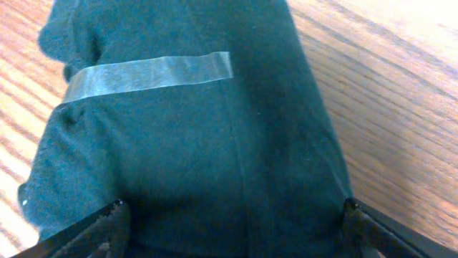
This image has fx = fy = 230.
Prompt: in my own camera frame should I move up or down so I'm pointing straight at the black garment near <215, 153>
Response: Up.

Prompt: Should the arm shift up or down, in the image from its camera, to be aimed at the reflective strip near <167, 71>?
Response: Up.

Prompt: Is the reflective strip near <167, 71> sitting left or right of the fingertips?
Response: Left.

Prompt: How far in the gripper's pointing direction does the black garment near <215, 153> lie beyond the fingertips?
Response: 0.023m.

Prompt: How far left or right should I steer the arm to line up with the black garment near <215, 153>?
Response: Left 0.006m.

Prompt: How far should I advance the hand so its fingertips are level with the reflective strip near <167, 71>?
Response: 0.050m.

